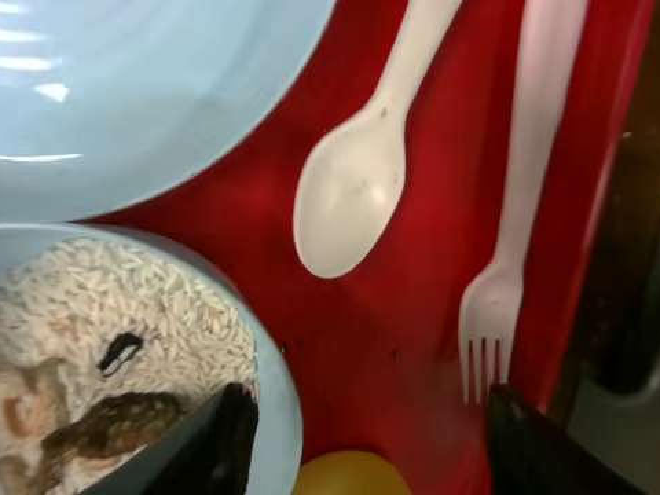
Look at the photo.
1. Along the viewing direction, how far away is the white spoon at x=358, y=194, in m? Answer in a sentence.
It's about 0.138 m away.
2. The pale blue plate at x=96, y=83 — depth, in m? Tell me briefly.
About 0.127 m.
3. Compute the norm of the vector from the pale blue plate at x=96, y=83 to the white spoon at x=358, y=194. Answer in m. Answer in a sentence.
It's about 0.078 m.
